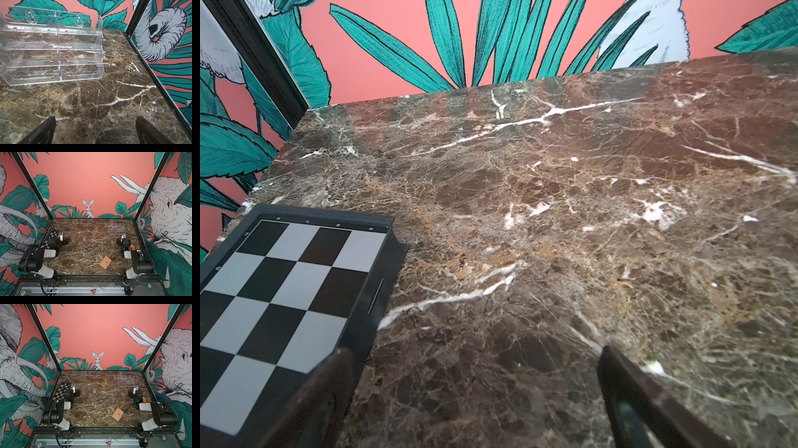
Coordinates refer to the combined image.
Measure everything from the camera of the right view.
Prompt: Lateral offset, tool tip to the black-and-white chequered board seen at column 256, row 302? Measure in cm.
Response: left: 13 cm

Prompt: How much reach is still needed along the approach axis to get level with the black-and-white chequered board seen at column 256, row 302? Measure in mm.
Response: 53 mm

